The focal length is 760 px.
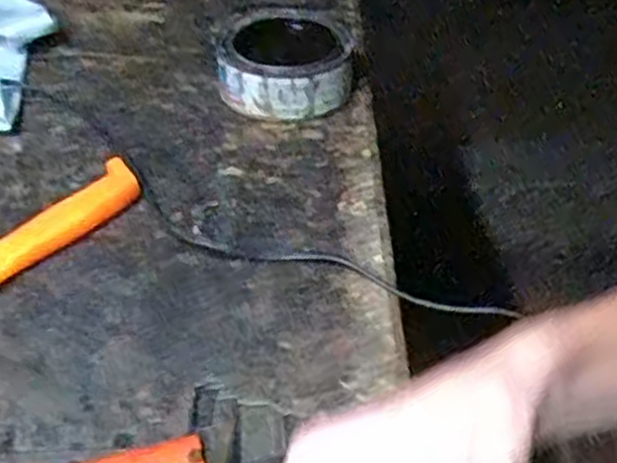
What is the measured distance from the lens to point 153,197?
20.00 inches

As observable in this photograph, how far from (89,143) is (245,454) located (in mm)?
288

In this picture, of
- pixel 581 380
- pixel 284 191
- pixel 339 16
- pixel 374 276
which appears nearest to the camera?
pixel 581 380

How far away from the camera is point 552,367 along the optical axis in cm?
28.3

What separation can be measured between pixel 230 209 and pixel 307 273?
0.08 metres

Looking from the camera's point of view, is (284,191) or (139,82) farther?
(139,82)

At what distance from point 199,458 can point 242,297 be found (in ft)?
0.44

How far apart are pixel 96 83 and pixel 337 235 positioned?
0.26m

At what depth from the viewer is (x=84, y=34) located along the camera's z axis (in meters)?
0.67

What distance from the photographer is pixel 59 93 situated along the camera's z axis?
59.3 centimetres

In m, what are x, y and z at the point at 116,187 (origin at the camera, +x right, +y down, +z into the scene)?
(-0.123, -0.028, 0.496)

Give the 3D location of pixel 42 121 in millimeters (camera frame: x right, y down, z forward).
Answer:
(-193, -80, 565)

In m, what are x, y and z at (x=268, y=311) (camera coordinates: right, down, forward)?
(-0.022, 0.046, 0.433)

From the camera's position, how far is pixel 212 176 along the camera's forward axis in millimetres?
526

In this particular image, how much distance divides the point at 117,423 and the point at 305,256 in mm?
150

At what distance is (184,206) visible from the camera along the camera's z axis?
1.649 ft

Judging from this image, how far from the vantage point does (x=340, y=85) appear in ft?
1.91

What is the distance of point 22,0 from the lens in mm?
620

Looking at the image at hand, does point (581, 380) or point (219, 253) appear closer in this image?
point (581, 380)

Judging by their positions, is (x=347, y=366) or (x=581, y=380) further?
(x=347, y=366)

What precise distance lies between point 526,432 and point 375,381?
0.15 metres

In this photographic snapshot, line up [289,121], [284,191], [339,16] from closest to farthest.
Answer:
[284,191]
[289,121]
[339,16]

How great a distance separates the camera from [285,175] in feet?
1.73
